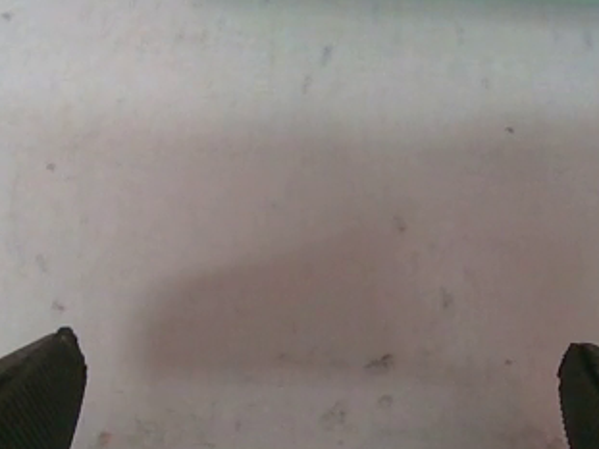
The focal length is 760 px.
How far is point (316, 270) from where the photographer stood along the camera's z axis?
179 millimetres

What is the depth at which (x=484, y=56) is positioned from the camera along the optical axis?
20.1 centimetres

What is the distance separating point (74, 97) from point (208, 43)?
0.037 meters

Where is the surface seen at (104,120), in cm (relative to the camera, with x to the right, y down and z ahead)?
(-4.9, -2.6, 19.6)

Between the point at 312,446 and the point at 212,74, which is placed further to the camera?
the point at 212,74

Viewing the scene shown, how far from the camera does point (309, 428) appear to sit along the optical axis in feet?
0.538

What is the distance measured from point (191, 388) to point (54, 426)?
0.038 m

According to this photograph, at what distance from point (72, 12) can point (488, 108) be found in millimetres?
113

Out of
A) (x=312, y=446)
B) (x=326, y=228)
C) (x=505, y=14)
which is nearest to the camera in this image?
(x=312, y=446)

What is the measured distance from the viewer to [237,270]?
17.9 centimetres

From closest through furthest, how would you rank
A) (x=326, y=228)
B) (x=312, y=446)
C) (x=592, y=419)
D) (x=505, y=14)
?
(x=592, y=419) → (x=312, y=446) → (x=326, y=228) → (x=505, y=14)

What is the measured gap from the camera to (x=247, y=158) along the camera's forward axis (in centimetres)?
19.1

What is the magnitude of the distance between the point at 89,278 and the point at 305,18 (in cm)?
8.9

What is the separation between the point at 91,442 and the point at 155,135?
0.076m

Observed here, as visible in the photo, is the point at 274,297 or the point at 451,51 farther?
the point at 451,51

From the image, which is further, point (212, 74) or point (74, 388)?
point (212, 74)

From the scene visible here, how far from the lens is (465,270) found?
0.583 feet

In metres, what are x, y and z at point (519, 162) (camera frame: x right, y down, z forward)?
(0.055, -0.015, 0.188)

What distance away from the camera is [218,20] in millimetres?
207

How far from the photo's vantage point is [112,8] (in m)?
0.209

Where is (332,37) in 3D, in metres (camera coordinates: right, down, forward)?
(0.009, -0.049, 0.204)

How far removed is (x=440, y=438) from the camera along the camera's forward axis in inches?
6.40

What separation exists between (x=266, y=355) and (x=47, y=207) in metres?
0.065
